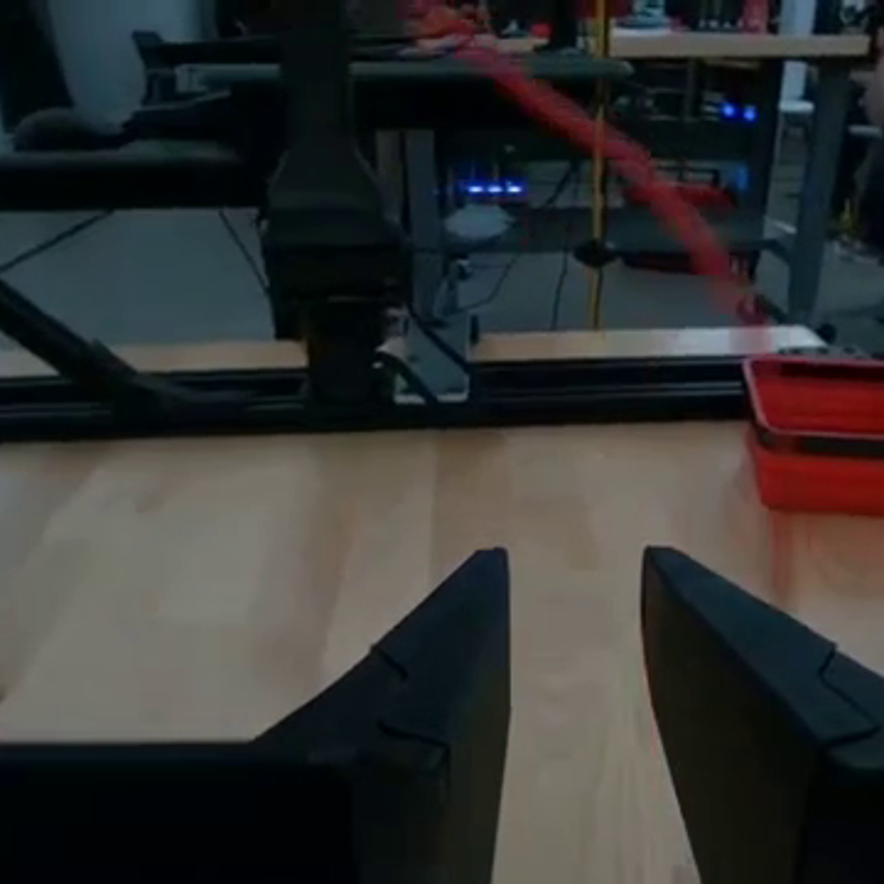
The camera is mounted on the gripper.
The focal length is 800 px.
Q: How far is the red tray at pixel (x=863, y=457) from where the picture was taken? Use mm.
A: around 415 mm
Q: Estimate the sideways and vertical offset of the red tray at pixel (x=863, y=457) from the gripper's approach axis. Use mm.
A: right by 178 mm / down by 97 mm
